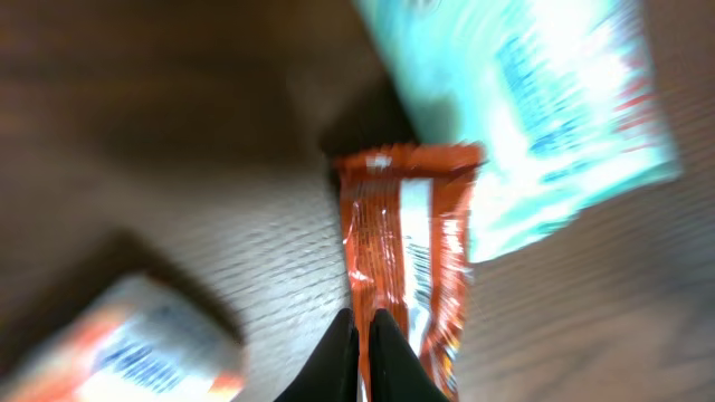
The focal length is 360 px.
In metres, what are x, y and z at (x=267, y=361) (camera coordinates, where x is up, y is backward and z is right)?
(-0.067, -0.152, -0.039)

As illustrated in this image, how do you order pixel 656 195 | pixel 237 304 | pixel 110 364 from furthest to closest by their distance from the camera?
pixel 656 195, pixel 237 304, pixel 110 364

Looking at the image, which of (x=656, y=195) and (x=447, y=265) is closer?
(x=447, y=265)

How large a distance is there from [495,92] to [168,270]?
0.427 feet

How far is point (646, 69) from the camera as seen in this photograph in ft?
0.506

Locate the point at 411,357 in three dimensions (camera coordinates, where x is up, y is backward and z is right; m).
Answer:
(-0.030, -0.068, 0.010)

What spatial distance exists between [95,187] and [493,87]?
0.134m

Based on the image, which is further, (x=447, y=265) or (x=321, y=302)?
(x=321, y=302)

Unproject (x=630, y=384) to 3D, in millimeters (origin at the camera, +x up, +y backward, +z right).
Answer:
(-107, -210, 157)

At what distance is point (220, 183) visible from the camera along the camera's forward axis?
0.422 ft

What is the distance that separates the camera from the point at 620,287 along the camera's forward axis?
0.186 meters

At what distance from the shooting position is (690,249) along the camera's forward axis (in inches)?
7.48

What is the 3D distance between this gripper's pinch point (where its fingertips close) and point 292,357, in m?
0.074

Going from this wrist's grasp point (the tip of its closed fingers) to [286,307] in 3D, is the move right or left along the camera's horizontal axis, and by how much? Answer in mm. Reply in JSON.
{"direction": "left", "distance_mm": 29}

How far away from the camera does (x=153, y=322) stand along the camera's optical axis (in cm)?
11.3

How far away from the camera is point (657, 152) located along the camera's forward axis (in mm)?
126

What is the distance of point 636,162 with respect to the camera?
12.4cm

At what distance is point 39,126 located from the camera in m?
0.112

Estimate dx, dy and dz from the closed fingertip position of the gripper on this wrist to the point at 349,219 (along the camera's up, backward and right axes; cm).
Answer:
(2.8, -2.9, -0.3)

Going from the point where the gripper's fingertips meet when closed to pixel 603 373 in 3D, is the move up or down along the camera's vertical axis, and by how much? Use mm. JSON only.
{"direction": "down", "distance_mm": 63}

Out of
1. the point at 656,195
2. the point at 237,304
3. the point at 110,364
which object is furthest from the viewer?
the point at 656,195

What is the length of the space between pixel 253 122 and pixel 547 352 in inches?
7.17

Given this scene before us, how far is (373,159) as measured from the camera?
0.400 feet

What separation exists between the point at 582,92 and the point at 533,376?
14.9 cm

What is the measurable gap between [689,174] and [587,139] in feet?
0.337

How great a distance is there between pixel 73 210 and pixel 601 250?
0.731 feet
